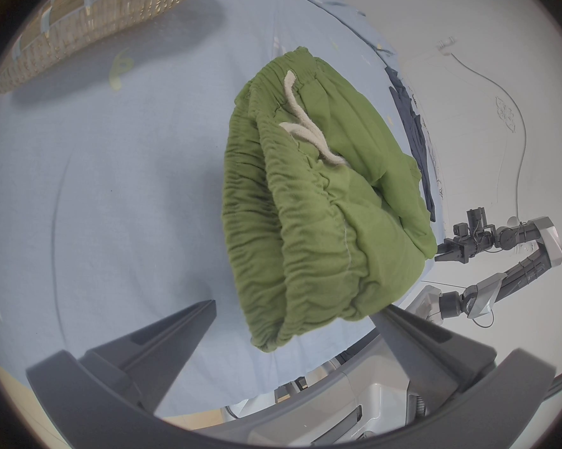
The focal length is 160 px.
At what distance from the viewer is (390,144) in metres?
0.148

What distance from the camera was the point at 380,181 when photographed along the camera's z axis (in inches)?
6.22

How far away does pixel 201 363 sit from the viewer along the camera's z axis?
8.7 cm

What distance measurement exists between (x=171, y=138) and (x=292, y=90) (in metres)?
0.091

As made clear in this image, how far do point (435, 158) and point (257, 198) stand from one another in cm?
113.4

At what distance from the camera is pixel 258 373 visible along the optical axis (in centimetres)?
10.7

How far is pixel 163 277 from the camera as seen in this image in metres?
0.084

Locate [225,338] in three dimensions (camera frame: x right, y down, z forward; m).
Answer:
(-0.040, 0.080, 0.098)

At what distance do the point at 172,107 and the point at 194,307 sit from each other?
0.436 ft

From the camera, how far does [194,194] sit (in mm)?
99

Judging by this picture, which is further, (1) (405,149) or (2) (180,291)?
(1) (405,149)

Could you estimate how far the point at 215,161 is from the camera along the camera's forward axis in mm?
107

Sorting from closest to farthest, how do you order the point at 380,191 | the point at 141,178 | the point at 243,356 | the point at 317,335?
the point at 141,178
the point at 243,356
the point at 317,335
the point at 380,191

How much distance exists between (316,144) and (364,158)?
0.051 m

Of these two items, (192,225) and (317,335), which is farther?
(317,335)

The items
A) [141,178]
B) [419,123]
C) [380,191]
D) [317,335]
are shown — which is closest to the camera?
[141,178]

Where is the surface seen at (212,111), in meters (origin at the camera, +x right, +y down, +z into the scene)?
(-0.054, -0.088, 0.107)

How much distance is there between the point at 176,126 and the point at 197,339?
0.438 ft

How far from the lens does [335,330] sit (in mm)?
158

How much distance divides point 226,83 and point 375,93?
0.401m

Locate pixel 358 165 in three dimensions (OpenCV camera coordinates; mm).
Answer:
(71, -54, 136)

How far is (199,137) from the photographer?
10.2cm

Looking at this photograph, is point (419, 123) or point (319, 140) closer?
point (319, 140)
